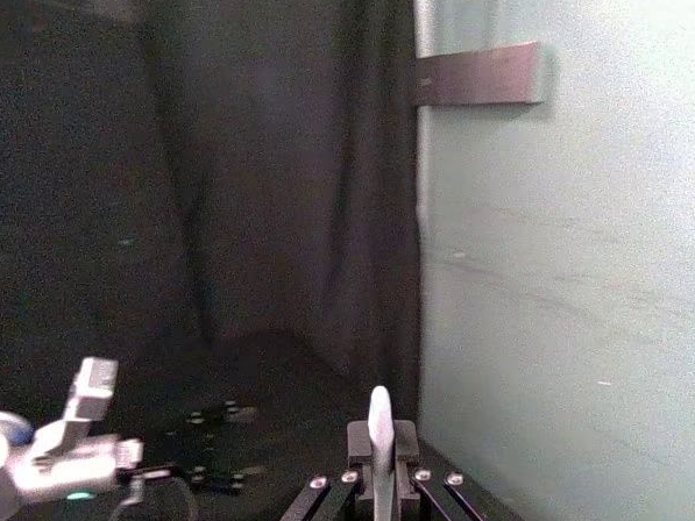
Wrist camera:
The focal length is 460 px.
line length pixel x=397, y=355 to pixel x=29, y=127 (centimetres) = 84.7
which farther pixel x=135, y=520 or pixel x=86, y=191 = pixel x=86, y=191
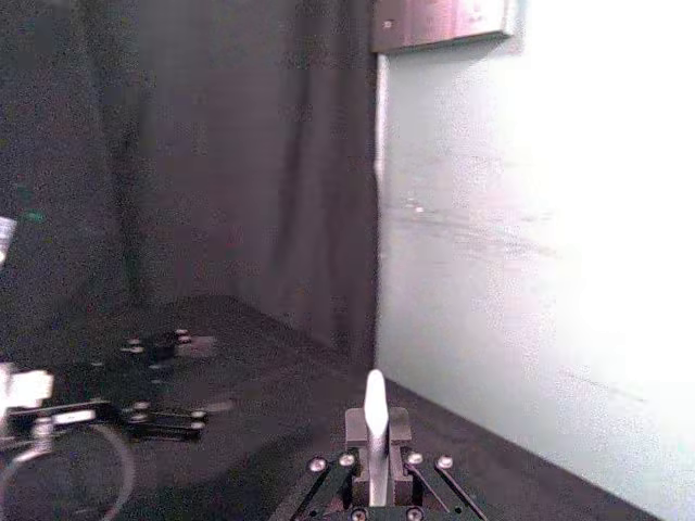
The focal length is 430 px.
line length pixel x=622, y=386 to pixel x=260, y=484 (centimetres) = 56.8
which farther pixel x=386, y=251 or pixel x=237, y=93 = pixel x=386, y=251
